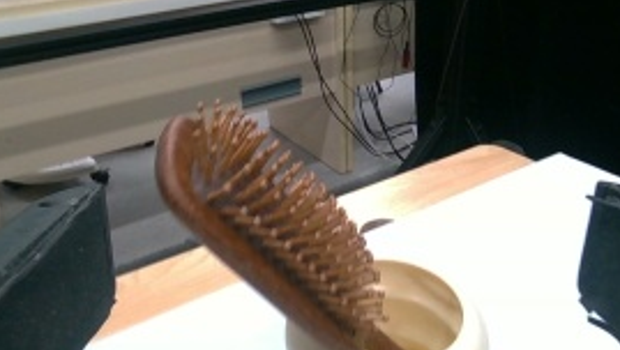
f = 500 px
Query: How far is the spot at pixel (277, 123) from me, looking through this camera?
[A] 1.02 metres
[B] 2.14 metres
Result: B
Query: How far is the spot at pixel (572, 208) from me, looking through this camera?
[A] 0.24 metres
[B] 0.50 metres
Result: B
Query: How far is the spot at pixel (121, 104) from me, looking through this camera?
[A] 1.34 metres
[B] 2.47 metres
[C] 0.73 metres
[D] 0.39 metres
Result: A
Query: How far is the spot at pixel (432, 97) from me, looking through this camera?
[A] 0.96 metres
[B] 1.53 metres
Result: B
